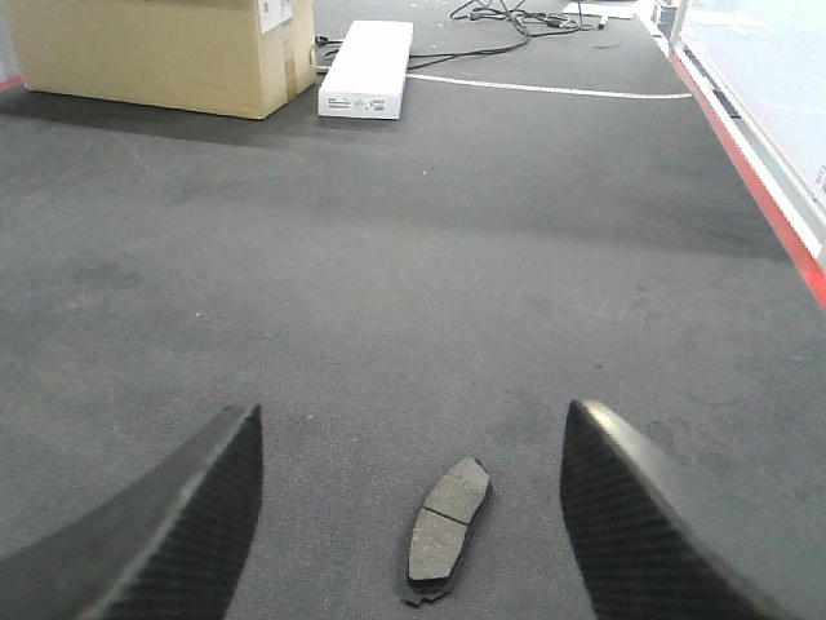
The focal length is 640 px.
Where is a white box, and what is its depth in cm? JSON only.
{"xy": [363, 87], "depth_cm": 109.0}
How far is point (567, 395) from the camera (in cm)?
52.9
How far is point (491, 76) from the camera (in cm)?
134.3
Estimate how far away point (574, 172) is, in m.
0.931
